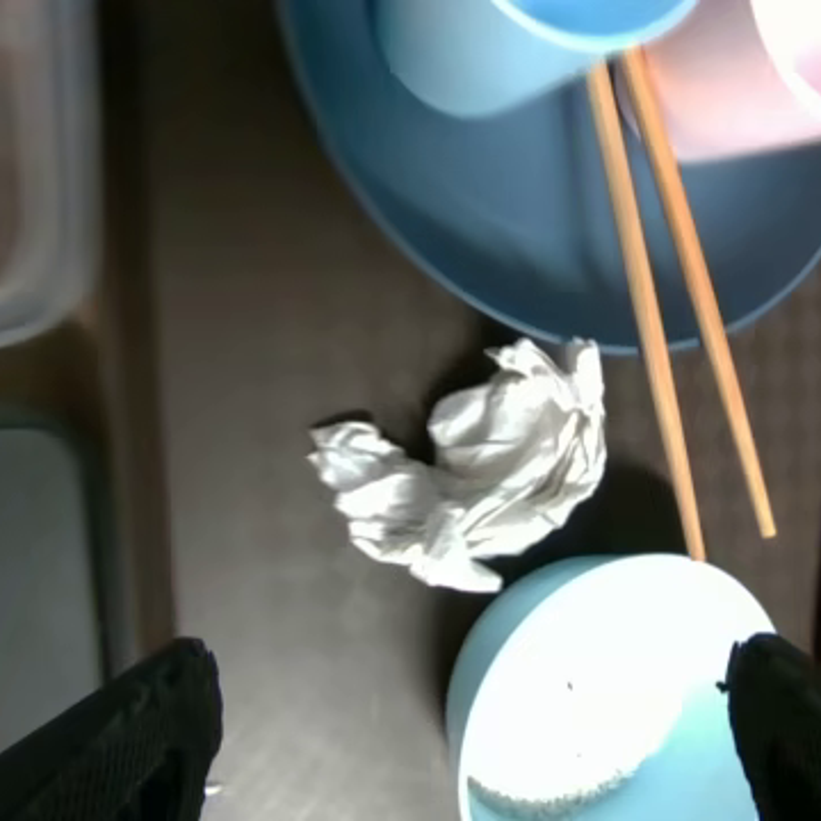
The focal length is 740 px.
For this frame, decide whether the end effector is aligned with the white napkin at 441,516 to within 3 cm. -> No
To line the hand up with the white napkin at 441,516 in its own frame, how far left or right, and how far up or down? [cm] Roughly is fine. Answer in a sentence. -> Aligning the claw with the white napkin at 441,516 in the end effector's frame takes 1 cm to the left and 4 cm down.
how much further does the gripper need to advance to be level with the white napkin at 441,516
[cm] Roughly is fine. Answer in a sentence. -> Moving straight along its axis, the tool tip reaches the level of the white napkin at 441,516 after 10 cm.
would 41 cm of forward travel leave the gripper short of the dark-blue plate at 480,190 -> No
